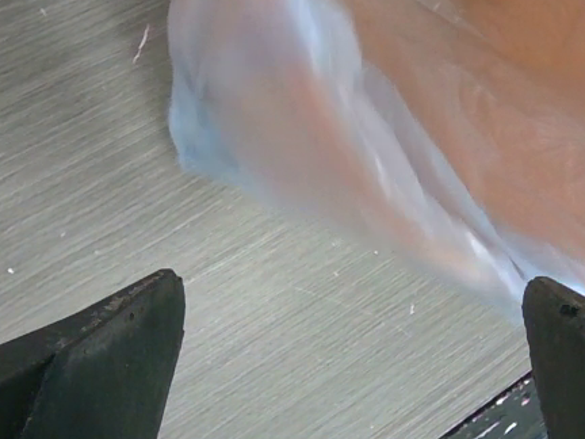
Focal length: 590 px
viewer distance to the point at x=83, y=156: 38 cm
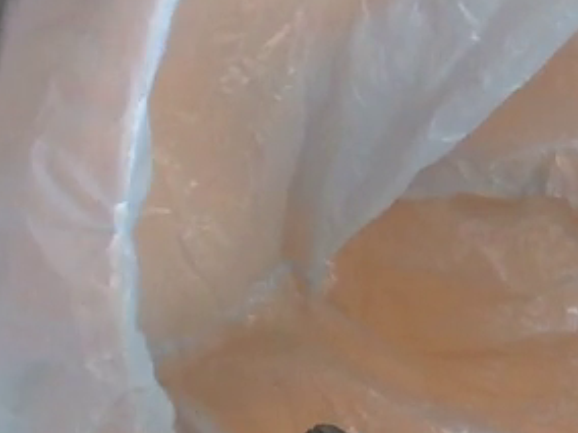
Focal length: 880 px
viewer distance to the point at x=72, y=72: 17 cm
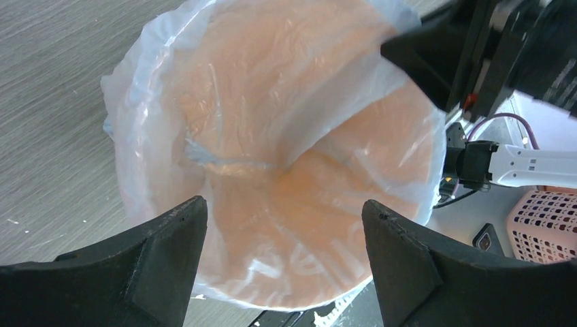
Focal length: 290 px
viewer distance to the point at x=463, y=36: 18 cm
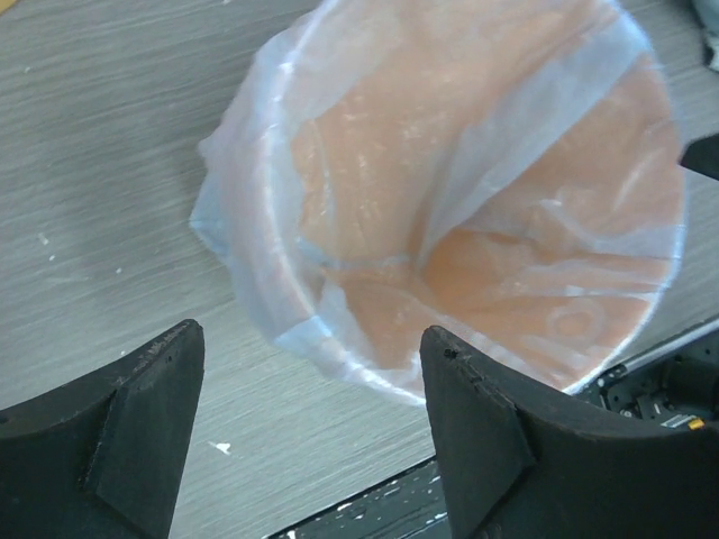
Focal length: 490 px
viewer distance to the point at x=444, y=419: 12 cm
